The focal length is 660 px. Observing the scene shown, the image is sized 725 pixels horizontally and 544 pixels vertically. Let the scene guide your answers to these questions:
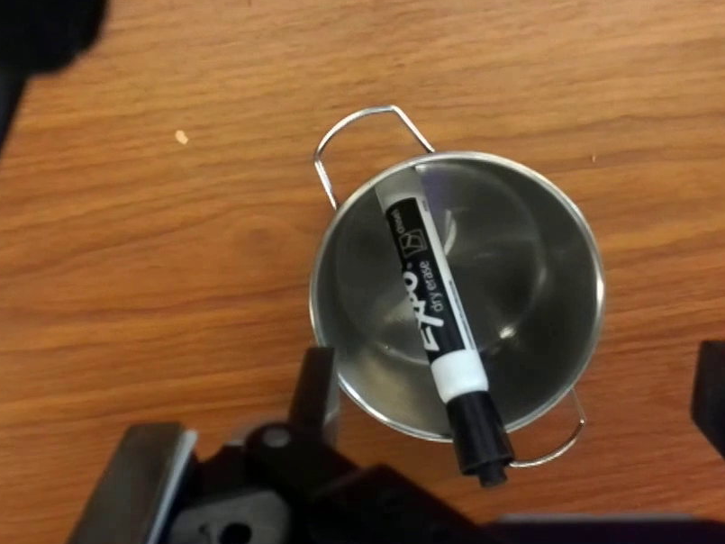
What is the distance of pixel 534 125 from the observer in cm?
26.8

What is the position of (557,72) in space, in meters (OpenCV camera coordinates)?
(0.079, -0.080, 0.264)

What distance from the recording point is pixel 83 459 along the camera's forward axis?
29.6 cm

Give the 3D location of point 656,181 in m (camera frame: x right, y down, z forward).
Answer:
(0.123, -0.038, 0.270)

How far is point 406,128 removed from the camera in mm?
270

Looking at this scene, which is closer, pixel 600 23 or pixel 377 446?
pixel 600 23

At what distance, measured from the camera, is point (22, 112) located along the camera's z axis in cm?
27.3

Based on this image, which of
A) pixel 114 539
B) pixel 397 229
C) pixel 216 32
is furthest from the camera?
pixel 216 32

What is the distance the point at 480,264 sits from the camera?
0.900 ft

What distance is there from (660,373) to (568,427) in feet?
0.154

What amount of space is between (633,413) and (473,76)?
0.536ft

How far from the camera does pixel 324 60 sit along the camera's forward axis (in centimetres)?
26.6

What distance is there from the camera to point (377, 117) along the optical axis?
10.60 inches

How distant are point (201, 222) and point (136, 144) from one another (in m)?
0.040

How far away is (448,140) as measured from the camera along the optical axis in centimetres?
27.0

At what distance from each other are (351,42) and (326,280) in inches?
3.88

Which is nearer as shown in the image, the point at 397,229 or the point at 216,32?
the point at 397,229

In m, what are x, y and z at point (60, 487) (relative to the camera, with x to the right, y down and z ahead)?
(-0.133, 0.096, 0.299)

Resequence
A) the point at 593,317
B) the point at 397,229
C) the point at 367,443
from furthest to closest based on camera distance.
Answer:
1. the point at 367,443
2. the point at 397,229
3. the point at 593,317

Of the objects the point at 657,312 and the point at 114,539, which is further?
the point at 657,312

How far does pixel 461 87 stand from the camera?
0.874 feet

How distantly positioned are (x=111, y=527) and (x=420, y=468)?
21.5cm

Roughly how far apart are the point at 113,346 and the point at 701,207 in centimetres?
25.5
